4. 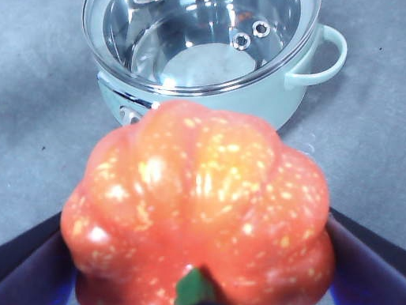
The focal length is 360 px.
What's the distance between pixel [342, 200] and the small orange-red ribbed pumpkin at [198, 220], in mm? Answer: Roughly 350 millimetres
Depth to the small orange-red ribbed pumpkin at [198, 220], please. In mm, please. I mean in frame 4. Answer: Roughly 79 millimetres
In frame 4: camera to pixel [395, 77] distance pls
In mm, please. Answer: Roughly 463 millimetres
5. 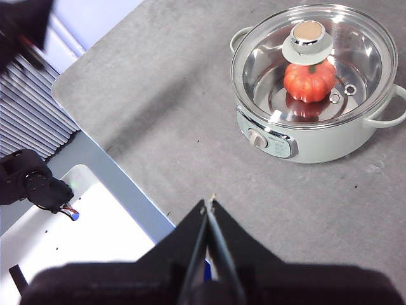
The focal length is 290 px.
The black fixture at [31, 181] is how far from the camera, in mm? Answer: Roughly 492 millimetres
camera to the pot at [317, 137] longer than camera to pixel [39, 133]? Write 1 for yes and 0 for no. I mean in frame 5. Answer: 0
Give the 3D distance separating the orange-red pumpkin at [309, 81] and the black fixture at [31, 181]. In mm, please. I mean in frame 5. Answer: Roughly 495 millimetres
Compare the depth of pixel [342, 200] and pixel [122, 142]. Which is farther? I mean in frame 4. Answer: Pixel [342, 200]
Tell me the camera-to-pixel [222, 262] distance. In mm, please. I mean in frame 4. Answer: Roughly 82 millimetres
